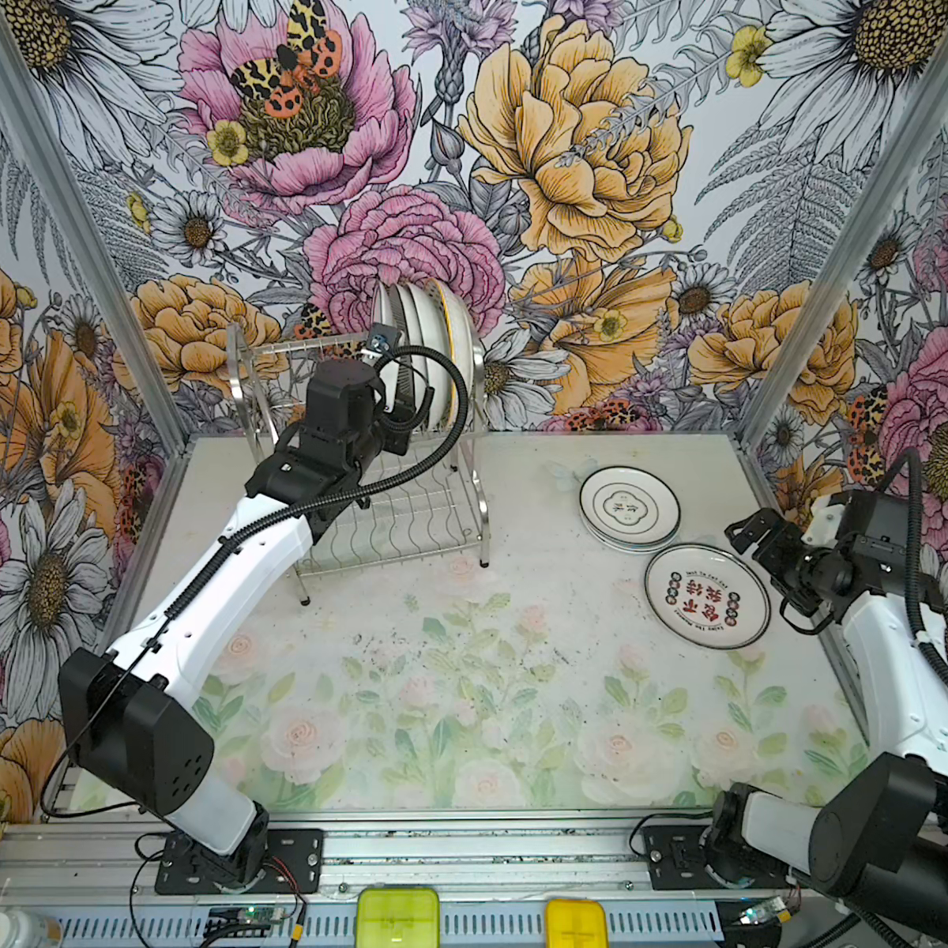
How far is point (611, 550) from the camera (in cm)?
104.8
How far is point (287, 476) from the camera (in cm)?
55.4
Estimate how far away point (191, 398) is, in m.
1.209
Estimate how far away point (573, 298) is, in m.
1.040
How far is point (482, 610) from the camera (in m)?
0.988
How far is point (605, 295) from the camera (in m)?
1.036
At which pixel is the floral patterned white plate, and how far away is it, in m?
(697, 589), 1.008 m
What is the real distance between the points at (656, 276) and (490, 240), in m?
0.291
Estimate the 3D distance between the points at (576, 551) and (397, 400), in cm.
53.1
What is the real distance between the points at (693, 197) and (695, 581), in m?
0.612
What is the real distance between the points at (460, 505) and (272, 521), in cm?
57.5
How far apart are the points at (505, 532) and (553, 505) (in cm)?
12.2
